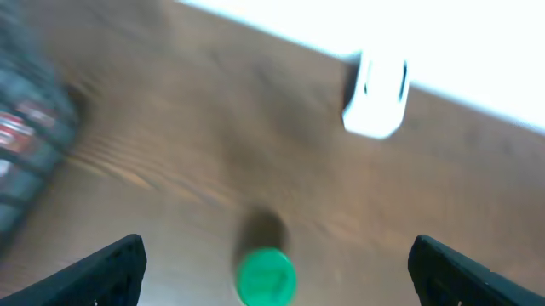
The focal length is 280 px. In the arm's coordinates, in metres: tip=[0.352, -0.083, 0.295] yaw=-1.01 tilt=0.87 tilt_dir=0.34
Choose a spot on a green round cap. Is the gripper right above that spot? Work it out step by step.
Green round cap: pixel (266, 277)
Spot straight below the gripper: (213, 261)
Offset right in the picture ~ 0.053 m
Offset up in the picture ~ -0.018 m
Picture right, in the arm's axes = (cos(yaw), sin(yaw)) = (cos(-1.01), sin(-1.01)) = (0.532, -0.847)
Picture up, in the arm's axes = (-sin(yaw), cos(yaw)) = (0.847, 0.532)
Move = offset right * picture right + offset up * picture up = 0.053 * (0.532, -0.847) + (-0.018) * (0.847, 0.532) = (0.013, -0.054) m
Goal = tip + move = (0.352, -0.083) + (0.013, -0.054) = (0.365, -0.137) m
Length of the move = sqrt(0.013**2 + (-0.054)**2) = 0.056 m
Lined up (within 0.02 m)? 0.056 >= 0.02, so no
